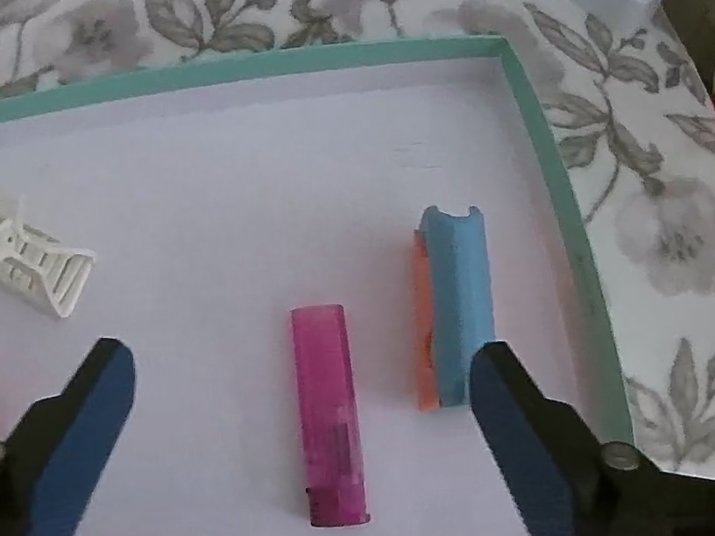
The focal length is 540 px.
(1) If the gripper were directly over the pink lighter but should be over the white hair clip, which way should it shift to correct the error, left or right? Return JSON.
Solution: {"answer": "left"}
(2) Along the image's horizontal, which way should someone push the pink lighter to move it toward the white hair clip, left or right? Return JSON.
Solution: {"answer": "left"}
(3) Suppose two grippers wait at opposite side edges of the image. Which one, left or right, has the longer reach to the teal-rimmed white tray at (218, 83)? Return JSON.
Solution: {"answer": "right"}
(4) Does a leftward nudge carry the teal-rimmed white tray at (218, 83) toward the centre or away from the centre of the image? Return JSON.
Solution: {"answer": "away from the centre"}
